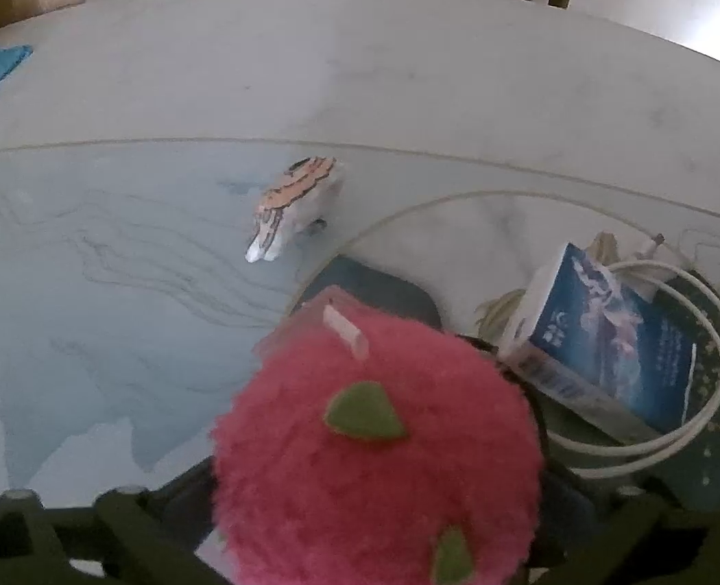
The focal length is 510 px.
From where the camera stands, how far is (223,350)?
0.214 meters

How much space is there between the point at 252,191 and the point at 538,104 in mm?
204

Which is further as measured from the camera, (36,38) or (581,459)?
(36,38)

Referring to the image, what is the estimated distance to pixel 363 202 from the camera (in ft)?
0.869

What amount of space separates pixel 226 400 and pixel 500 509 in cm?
12.9

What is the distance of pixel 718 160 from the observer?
0.987ft

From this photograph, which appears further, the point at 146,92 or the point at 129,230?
the point at 146,92

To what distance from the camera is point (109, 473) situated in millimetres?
181

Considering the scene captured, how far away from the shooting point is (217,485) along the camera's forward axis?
113mm

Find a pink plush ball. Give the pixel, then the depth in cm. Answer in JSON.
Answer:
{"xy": [375, 467], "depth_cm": 10.2}

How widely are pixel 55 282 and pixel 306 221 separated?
14.2 centimetres

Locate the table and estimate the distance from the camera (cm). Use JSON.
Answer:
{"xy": [464, 83], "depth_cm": 33.9}

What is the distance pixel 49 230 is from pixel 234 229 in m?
0.123

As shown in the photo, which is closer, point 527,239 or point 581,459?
point 581,459

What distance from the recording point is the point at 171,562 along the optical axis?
0.067 m

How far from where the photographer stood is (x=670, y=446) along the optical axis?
0.154 meters

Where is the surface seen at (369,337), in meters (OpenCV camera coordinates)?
(0.002, 0.011, 0.125)

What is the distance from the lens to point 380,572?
0.095 m

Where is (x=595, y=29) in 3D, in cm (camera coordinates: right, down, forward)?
(22.5, -26.6, 41.9)
